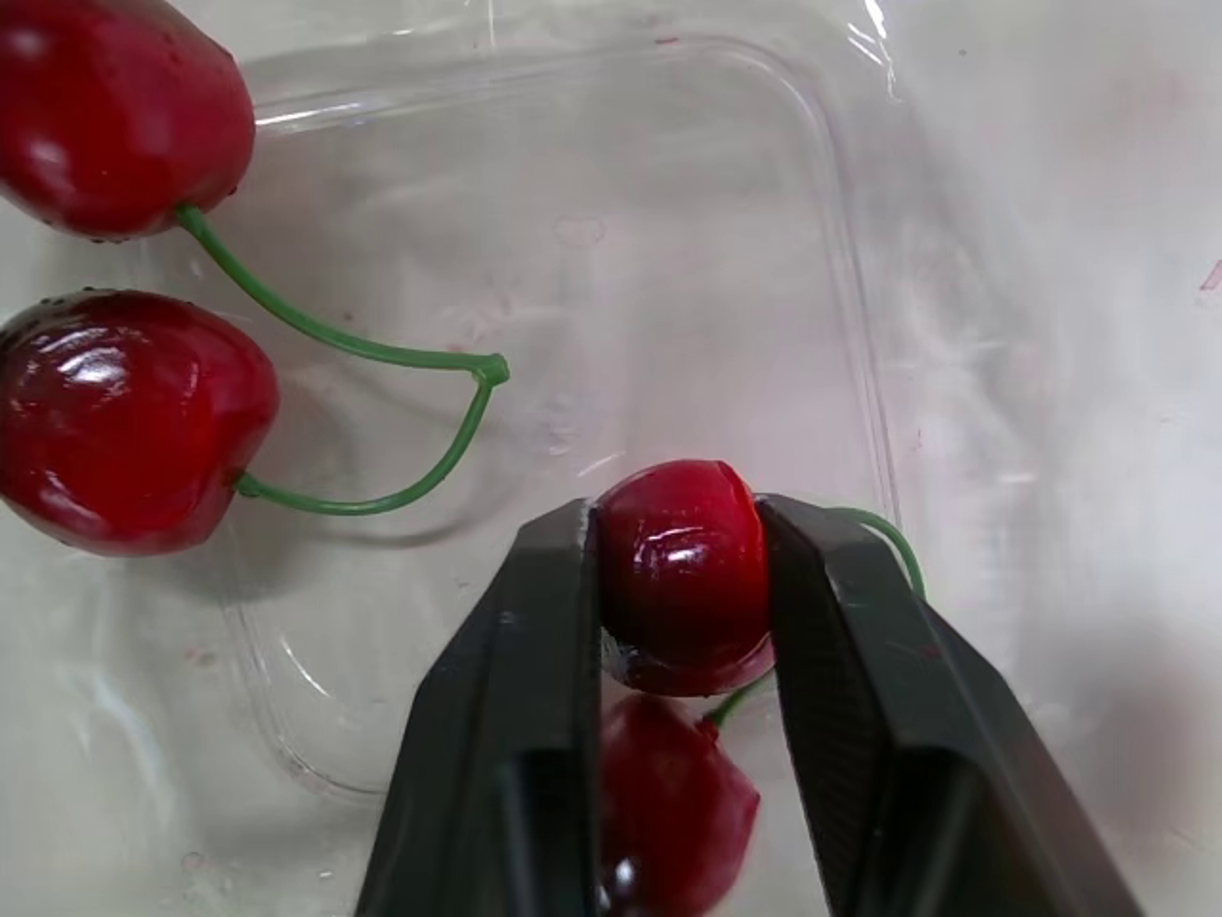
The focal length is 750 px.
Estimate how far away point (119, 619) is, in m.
0.11
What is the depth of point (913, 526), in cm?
12.2
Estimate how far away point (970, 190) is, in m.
0.12
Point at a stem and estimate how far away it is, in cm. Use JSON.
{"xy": [489, 367], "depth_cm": 11.3}
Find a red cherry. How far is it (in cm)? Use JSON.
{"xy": [138, 402], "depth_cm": 8.9}
